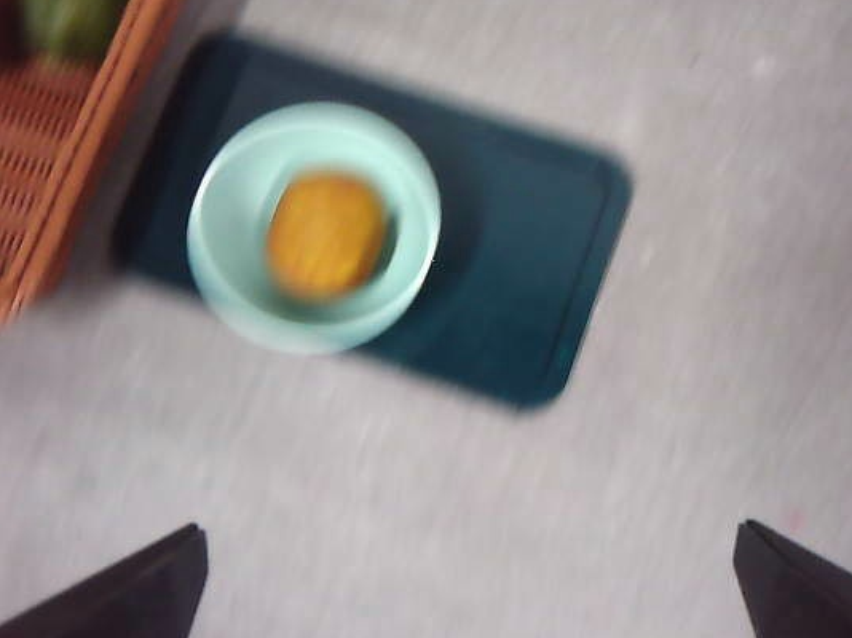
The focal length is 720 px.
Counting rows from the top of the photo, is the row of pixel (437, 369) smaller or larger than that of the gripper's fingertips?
The row number is smaller for pixel (437, 369).
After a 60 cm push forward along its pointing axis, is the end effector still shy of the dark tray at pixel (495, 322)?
Nope
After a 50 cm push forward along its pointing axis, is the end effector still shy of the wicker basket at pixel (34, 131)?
Nope
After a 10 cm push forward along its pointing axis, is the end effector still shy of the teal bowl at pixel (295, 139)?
Yep
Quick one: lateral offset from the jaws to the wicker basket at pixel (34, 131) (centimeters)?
I need to move sideways to line up with the wicker basket at pixel (34, 131), and the move is 25.0 cm left.
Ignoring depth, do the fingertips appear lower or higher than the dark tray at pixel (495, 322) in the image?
The fingertips are lower in the image.
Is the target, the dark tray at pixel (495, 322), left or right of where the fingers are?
Aligning the TCP with the dark tray at pixel (495, 322) requires a shift to the right.
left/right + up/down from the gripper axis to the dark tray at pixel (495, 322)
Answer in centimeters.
To center the dark tray at pixel (495, 322) on the tool axis, the gripper moves 1.3 cm right and 4.8 cm down.
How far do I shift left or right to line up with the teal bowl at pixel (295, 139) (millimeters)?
The left/right displacement of the teal bowl at pixel (295, 139) relative to the tool tip is 90 mm left.
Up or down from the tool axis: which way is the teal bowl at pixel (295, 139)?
To aim directly at the teal bowl at pixel (295, 139), the end effector must shift, in its own frame, up.
